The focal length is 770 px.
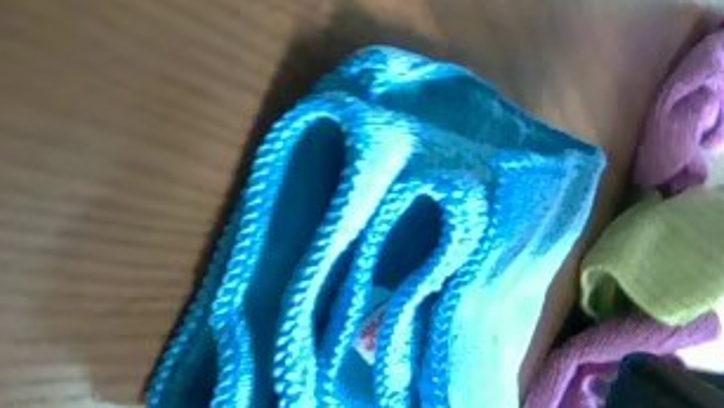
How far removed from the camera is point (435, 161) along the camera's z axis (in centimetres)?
16.9

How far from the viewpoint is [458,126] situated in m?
0.192

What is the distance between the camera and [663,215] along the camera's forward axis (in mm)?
476

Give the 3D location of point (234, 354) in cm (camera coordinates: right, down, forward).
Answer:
(-2.7, 3.1, 16.1)

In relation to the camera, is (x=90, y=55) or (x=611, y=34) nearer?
(x=90, y=55)

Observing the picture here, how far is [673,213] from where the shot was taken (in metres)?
0.477

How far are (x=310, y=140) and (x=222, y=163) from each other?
0.061 ft

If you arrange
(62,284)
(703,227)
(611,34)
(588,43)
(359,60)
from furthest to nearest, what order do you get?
(703,227) > (611,34) > (588,43) > (359,60) > (62,284)

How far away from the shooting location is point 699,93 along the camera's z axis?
1.578ft

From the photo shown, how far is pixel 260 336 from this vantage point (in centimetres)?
16.4

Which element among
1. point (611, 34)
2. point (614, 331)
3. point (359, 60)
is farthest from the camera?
point (614, 331)

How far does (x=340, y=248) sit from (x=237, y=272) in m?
0.022

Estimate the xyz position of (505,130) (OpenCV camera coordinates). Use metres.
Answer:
(0.037, -0.020, 0.209)

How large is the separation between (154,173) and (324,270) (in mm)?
42

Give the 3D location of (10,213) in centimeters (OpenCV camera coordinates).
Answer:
(-5.6, 0.2, 11.5)

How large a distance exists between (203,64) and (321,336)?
0.065m

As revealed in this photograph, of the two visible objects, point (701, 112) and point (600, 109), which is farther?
point (701, 112)

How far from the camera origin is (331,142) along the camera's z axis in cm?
16.0

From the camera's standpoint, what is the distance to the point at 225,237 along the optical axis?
162 millimetres

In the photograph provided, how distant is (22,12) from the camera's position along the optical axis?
0.334 ft

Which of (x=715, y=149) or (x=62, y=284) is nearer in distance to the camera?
(x=62, y=284)

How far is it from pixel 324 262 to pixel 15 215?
66mm

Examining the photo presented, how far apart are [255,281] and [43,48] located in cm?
7.1
